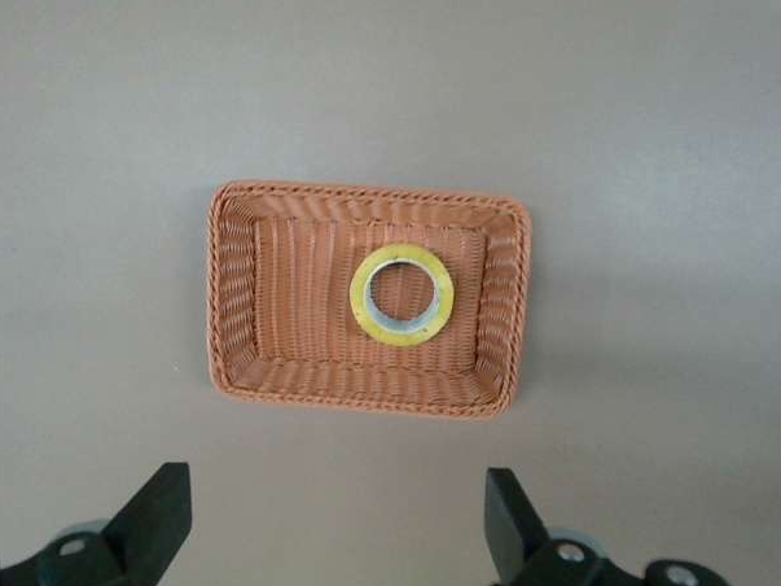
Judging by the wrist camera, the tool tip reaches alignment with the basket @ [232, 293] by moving up.
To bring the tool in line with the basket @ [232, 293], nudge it left.
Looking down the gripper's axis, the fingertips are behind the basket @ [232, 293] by 42 cm.
